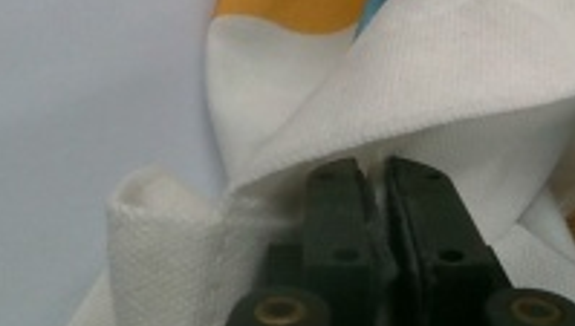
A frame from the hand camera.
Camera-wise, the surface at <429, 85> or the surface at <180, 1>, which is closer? The surface at <429, 85>
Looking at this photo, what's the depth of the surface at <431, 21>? 9.9cm
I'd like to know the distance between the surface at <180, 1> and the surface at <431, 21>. 8.8cm
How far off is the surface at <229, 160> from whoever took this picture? 14.7cm
